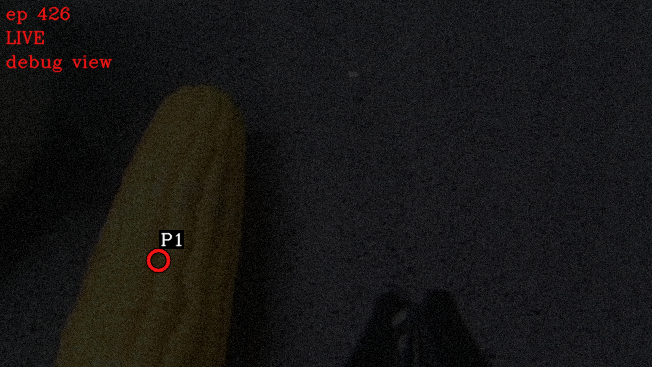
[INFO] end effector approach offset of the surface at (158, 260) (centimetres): 10.1
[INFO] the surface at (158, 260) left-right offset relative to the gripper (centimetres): 8.1 left
